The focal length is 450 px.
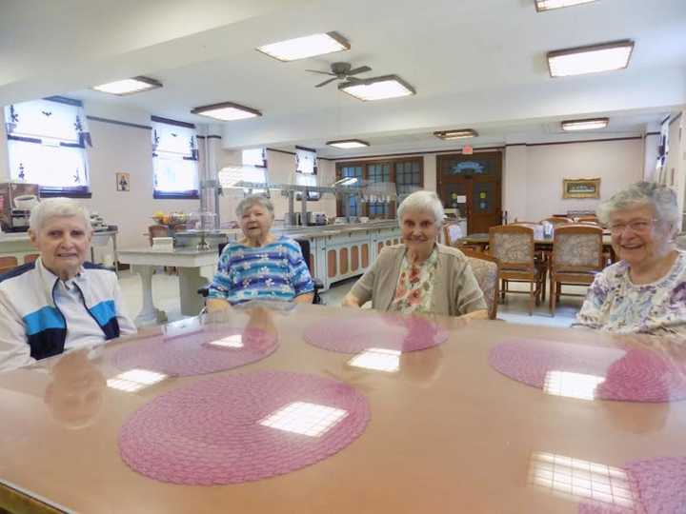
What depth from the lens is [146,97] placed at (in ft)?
22.3

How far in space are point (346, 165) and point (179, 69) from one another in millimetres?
7707

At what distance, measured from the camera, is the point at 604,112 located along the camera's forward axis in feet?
20.8

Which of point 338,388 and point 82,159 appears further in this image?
point 82,159

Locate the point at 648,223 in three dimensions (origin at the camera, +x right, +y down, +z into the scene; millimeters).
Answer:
(1017, -113, 1514)

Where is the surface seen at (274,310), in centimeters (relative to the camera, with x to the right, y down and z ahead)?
(-28, 22, 186)

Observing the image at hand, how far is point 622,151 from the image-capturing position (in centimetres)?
1014

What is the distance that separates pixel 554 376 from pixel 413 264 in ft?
3.53

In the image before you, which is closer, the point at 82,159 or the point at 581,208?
the point at 82,159

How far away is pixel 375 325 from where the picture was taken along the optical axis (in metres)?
1.59

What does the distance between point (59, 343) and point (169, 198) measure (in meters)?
7.34

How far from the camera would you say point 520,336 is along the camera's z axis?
4.60ft

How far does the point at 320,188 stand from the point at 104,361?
14.9 feet

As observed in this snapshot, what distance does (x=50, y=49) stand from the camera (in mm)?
4195

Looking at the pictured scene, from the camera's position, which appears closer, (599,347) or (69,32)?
(599,347)

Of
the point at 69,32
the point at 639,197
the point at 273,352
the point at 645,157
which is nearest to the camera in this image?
the point at 273,352

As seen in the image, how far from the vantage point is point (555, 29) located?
4.41 meters

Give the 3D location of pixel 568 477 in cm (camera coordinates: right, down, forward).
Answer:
(33, 32, 66)

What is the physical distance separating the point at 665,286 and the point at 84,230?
199 centimetres

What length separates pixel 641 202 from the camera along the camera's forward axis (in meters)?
1.53

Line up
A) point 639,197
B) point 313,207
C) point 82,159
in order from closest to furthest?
1. point 639,197
2. point 82,159
3. point 313,207

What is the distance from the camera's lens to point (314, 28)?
134 inches

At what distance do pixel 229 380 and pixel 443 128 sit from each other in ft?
23.2
